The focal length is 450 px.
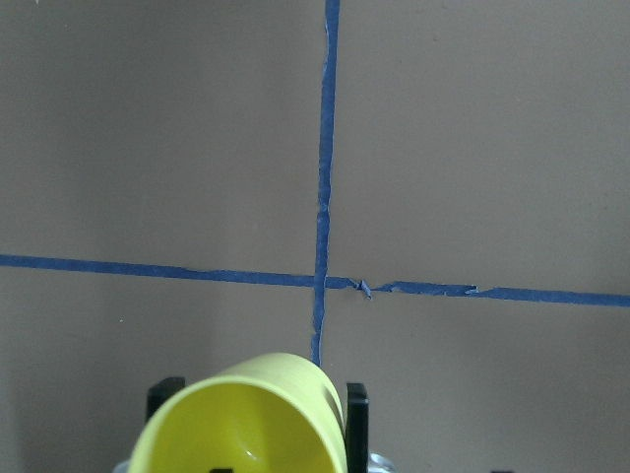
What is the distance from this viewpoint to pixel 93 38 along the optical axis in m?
0.335

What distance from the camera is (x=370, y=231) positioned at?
0.359 metres

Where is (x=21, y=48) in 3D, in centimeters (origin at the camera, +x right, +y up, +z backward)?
(-22.1, 13.9, -33.9)

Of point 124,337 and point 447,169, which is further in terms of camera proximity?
point 124,337

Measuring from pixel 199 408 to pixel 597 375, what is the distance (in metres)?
0.346

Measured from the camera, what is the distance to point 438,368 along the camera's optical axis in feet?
1.255

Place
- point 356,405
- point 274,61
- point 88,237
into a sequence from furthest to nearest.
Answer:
1. point 88,237
2. point 274,61
3. point 356,405

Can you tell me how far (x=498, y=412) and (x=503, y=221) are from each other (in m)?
0.167

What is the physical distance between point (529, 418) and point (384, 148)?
0.262 m

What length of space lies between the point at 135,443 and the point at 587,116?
0.461m

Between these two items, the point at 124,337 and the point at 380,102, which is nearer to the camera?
the point at 380,102

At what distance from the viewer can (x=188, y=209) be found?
1.185 ft

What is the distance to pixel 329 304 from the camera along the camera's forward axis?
0.374m

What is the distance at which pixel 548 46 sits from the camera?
0.323m

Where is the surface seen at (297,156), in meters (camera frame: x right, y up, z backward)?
(-0.014, 0.060, -0.348)

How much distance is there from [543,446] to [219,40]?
0.427m

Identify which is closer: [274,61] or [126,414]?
[274,61]

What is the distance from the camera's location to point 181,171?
13.97 inches

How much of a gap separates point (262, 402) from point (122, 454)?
289 millimetres

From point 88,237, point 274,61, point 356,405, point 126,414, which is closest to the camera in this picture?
point 356,405

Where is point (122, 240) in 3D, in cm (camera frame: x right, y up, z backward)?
(-15.7, -0.5, -37.0)

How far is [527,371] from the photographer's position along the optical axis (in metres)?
0.380

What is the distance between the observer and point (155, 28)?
332mm
